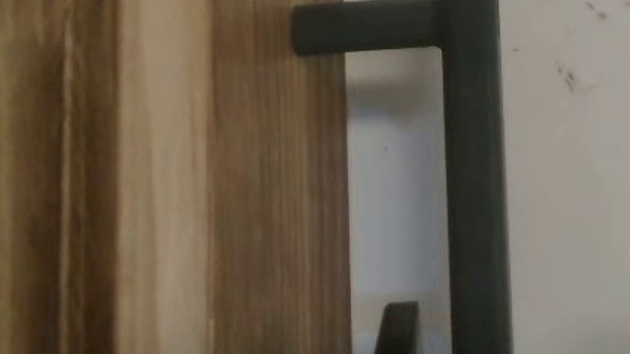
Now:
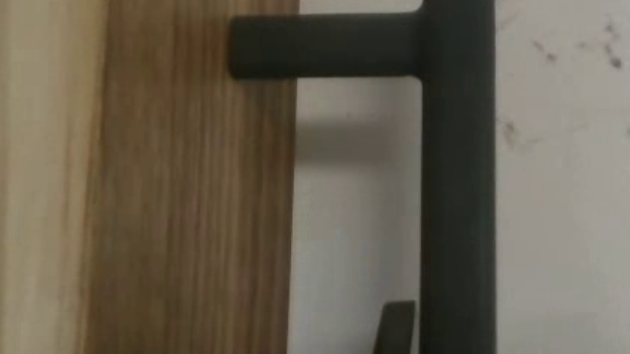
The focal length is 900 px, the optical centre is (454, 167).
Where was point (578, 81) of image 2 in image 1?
[625, 34]
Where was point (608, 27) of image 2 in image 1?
out of view
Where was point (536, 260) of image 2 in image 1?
[597, 187]
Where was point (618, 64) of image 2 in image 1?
out of view
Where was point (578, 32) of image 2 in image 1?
out of view
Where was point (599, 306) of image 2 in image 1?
out of view
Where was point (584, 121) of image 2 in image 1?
out of view
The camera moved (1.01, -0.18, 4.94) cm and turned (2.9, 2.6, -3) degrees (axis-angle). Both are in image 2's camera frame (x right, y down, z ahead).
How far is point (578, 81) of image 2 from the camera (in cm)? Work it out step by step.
In image 1: (625, 34)
Lens distortion: small
Corrected for the turn = (625, 34) rotated by (-2.9, -2.6, 3) degrees = (588, 89)
Parallax in x = 588 - 578 = 10 px
Pixels from centre = 588 - 454 = 134 px
Depth = (focal length * move right - pixels from centre * move ahead) / parallax = (900 * 1.01 - 134 * 4.94) / 10 = (909 - 661.96) / 10 = 247.04 / 10 = 24.7 cm
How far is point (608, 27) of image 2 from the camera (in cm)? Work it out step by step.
In image 1: out of view, so can't triangulate
Depth by eye: about 25.1 cm
